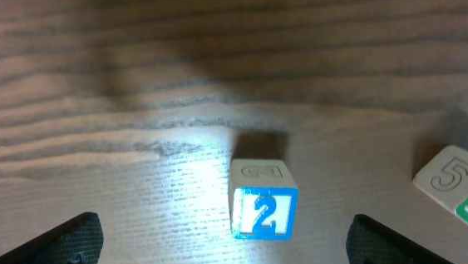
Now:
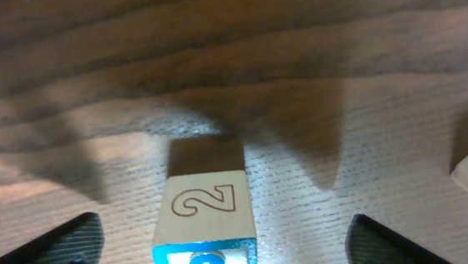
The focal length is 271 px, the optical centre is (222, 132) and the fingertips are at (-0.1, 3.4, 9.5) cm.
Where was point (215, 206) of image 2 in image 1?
[269, 174]
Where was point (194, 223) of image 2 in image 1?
[258, 180]
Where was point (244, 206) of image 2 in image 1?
[287, 175]
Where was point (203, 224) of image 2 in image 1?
[264, 180]
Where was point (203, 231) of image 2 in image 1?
[265, 183]
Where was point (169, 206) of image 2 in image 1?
[239, 171]
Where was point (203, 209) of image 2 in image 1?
[262, 175]
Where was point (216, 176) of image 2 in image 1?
[266, 161]
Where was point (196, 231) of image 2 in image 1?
[261, 183]
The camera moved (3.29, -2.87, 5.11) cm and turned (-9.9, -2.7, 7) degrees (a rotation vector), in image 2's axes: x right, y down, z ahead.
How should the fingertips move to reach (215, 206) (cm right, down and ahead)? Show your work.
Match in image 1: (269, 174)
Lens distortion: small
Corrected for the turn = (269, 174) rotated by (9.9, 2.7, -7) degrees = (284, 120)
Shift in y = 120 - 206 = -86 px
Pixels from centre = 120 - 132 = -12 px
Depth = (focal length · move down - pixels from centre · move ahead) / shift = (271 · (-2.87) - (-12) · 5.11) / (-86) = (-777.77 - (-61.32)) / (-86) = -716.45 / (-86) = 8.3 cm
Right of the camera = (x - centre x) · depth / focal length = (215 - 222) · 8.3 / 271 = -0.2 cm
Down from the camera = (y - centre y) · depth / focal length = (206 - 132) · 8.3 / 271 = 2.3 cm
Offset = (right, down, depth) - fingertips = (-0.2, 2.3, 8.3) - (-0.1, 3.4, 9.5) = (-0.1, -1.1, -1.2) cm
If I closed now, would that point be between the fingertips? maybe
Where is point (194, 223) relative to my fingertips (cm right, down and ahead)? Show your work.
Match in image 1: (258, 180)
Lens distortion: small
Corrected for the turn = (258, 180) rotated by (9.9, 2.7, -7) degrees = (273, 128)
Shift in y = 128 - 223 = -95 px
Pixels from centre = 128 - 132 = -4 px
Depth = (focal length · move down - pixels from centre · move ahead) / shift = (271 · (-2.87) - (-4) · 5.11) / (-95) = (-777.77 - (-20.44)) / (-95) = -757.33 / (-95) = 8.0 cm
Right of the camera = (x - centre x) · depth / focal length = (194 - 222) · 8.0 / 271 = -0.8 cm
Down from the camera = (y - centre y) · depth / focal length = (223 - 132) · 8.0 / 271 = 2.7 cm
Offset = (right, down, depth) - fingertips = (-0.8, 2.7, 8.0) - (-0.1, 3.4, 9.5) = (-0.7, -0.7, -1.5) cm
If I closed now, would that point be between the fingertips? maybe
